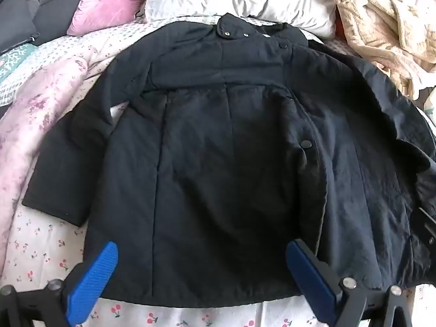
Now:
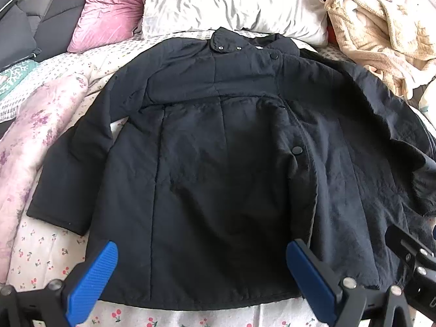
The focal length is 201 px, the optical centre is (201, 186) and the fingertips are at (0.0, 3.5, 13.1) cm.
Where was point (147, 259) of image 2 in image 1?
[149, 253]
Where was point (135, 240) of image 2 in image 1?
[137, 232]
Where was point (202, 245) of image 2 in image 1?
[207, 239]
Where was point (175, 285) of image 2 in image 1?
[178, 280]
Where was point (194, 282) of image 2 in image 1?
[198, 277]
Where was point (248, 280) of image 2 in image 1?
[253, 277]
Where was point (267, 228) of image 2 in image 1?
[275, 223]
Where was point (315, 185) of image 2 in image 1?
[325, 182]
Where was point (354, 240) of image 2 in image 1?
[360, 241]
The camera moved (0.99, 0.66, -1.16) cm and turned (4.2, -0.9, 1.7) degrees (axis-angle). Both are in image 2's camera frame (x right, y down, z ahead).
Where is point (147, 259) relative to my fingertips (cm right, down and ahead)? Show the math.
Same point in image 1: (149, 253)
Lens distortion: too large to triangulate
Estimated depth ≈ 21.2 cm
Right of the camera ≈ -6.1 cm
Down from the camera ≈ 8.3 cm
From the fingertips = (right, down, depth) - fingertips = (-6.1, 8.3, 21.2) - (0.0, 3.5, 13.1) = (-6.1, 4.8, 8.1) cm
Between the fingers? no
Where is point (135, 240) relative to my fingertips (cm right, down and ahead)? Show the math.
Same point in image 1: (137, 232)
Lens distortion: small
Without the rotation = (137, 232) rotated by (-4.2, 0.9, -1.7) degrees = (141, 249)
Shift in y = 249 - 240 = 9 px, too small to triangulate
Estimated depth ≈ 22.4 cm
Right of the camera ≈ -7.8 cm
Down from the camera ≈ 6.4 cm
From the fingertips = (right, down, depth) - fingertips = (-7.8, 6.4, 22.4) - (0.0, 3.5, 13.1) = (-7.8, 2.9, 9.3) cm
Between the fingers? no
